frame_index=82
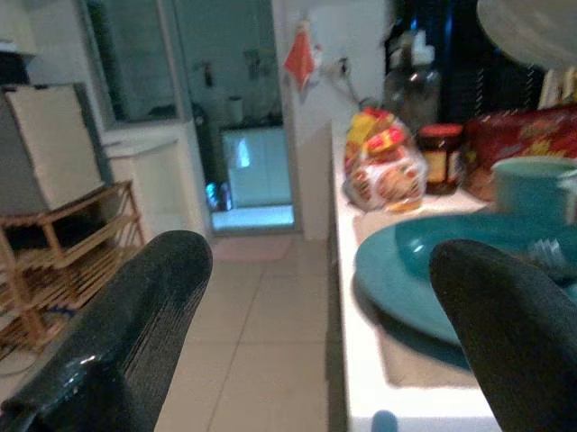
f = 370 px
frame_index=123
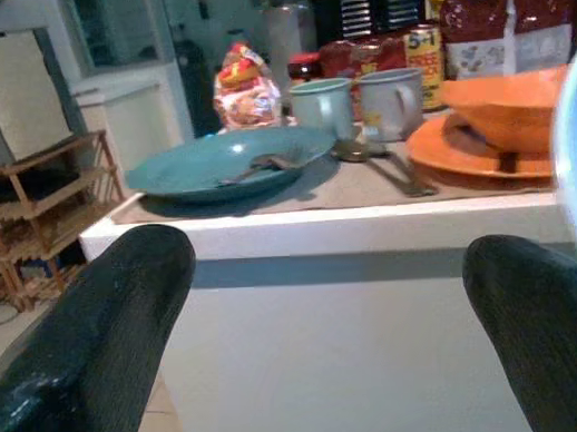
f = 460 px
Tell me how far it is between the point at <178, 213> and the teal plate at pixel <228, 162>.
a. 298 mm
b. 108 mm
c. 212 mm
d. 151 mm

d. 151 mm

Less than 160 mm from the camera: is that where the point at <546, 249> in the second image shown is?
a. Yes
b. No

a. Yes

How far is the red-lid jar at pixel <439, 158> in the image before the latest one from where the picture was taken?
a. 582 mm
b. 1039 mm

a. 582 mm

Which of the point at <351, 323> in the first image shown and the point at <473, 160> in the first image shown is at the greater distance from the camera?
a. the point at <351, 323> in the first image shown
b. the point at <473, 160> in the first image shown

b. the point at <473, 160> in the first image shown

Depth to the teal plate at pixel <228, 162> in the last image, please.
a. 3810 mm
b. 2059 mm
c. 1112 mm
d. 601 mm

d. 601 mm

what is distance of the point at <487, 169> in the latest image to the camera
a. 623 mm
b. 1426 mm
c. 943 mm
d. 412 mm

d. 412 mm

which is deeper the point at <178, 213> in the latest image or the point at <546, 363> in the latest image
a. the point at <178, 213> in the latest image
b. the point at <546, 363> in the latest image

a. the point at <178, 213> in the latest image

